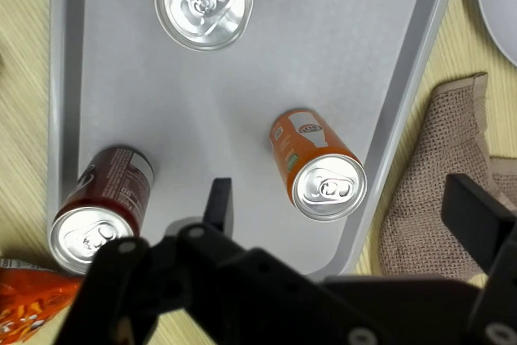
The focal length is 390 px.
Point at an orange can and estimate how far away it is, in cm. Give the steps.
Position in the image: (304, 145)
Endpoints: (286, 190), (341, 141)
Span in pixels = sqrt((341 - 286)^2 + (190 - 141)^2) = 74 px
Actual span ≈ 5.4 cm
Depth = focal length * actual span / span in pixels = 390 * 5.4 / 74 = 28.5 cm
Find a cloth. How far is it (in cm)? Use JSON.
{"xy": [424, 194], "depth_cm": 37.0}
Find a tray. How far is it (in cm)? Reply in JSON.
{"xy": [223, 103], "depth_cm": 34.7}
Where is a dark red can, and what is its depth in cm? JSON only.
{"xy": [111, 186], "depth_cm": 27.8}
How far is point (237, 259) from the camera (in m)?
0.093
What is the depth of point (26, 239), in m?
0.373
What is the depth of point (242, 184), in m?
0.381
